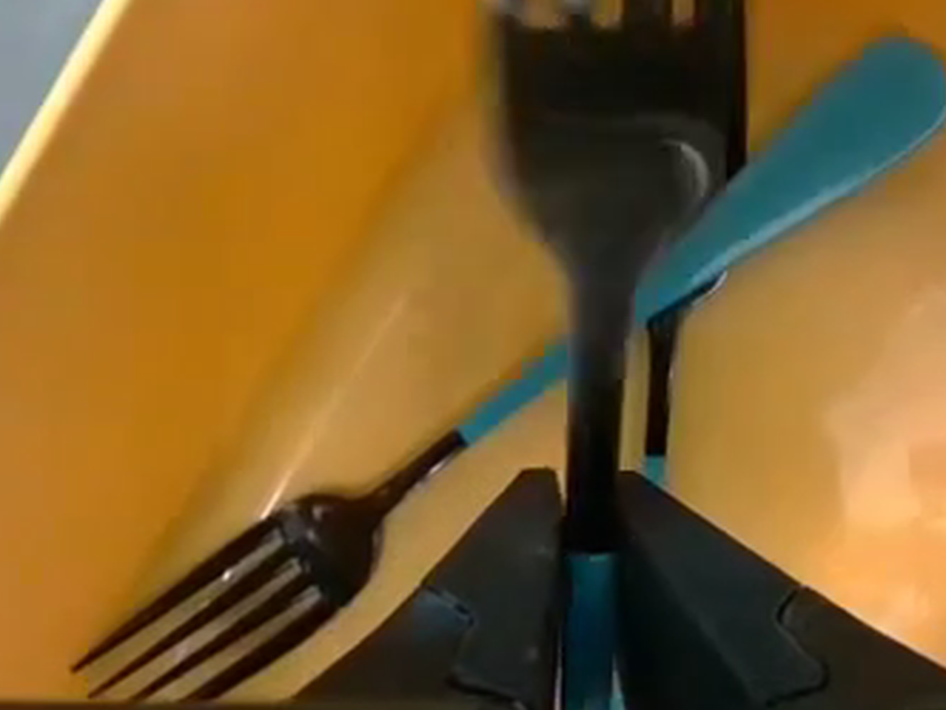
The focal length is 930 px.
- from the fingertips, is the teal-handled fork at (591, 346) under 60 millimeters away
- Yes.
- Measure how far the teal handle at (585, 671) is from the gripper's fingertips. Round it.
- I estimate 2 centimeters.
